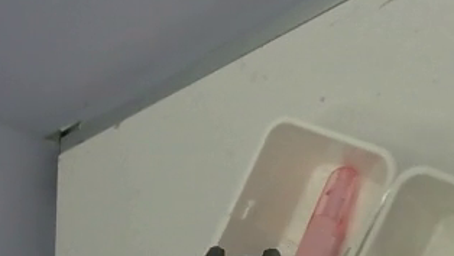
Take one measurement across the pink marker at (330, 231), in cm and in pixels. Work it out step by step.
Physical span ~ 2.6 cm
Endpoints: (308, 223), (344, 237)
Apparent span = sqrt((344 - 308)**2 + (237 - 223)**2) = 39 px
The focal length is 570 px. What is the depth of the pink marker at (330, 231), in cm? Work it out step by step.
Depth = focal length * physical span / apparent span = 570 * 2.6 / 39 = 38.0 cm
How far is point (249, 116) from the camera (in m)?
0.45
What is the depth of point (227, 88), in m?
0.48
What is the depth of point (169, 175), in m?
0.49
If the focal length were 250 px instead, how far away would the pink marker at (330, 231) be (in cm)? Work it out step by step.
Depth = focal length * physical span / apparent span = 250 * 2.6 / 39 = 16.7 cm
